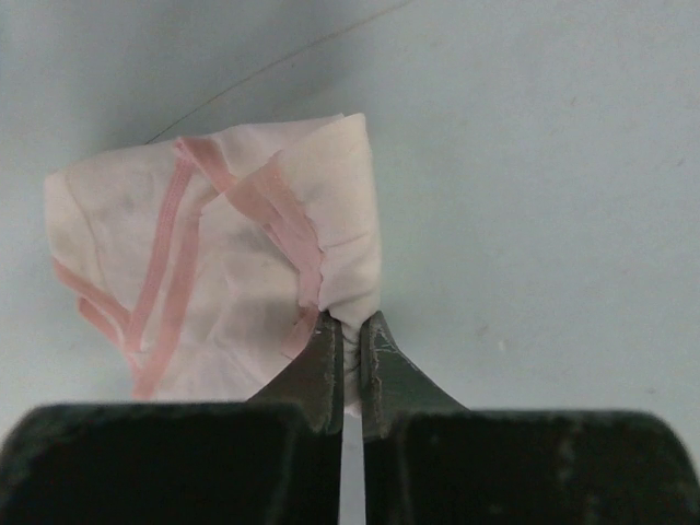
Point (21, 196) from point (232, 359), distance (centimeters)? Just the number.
18.8
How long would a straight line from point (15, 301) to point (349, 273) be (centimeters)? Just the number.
26.2
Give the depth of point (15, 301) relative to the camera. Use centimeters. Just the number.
29.4
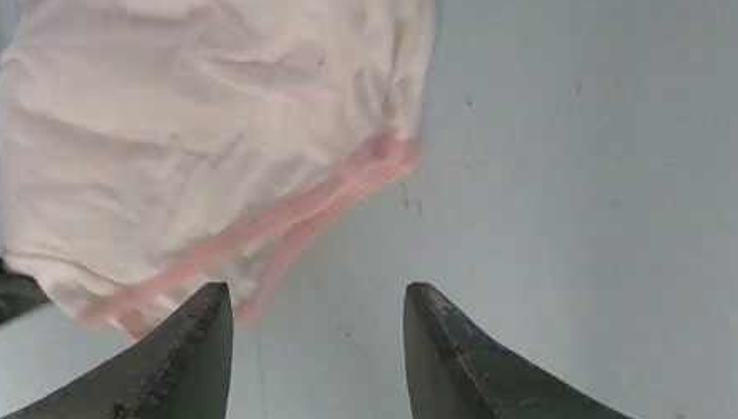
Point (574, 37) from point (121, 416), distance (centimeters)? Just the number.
15.6
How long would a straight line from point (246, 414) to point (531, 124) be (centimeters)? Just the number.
18.2
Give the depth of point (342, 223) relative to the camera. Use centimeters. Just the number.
24.8
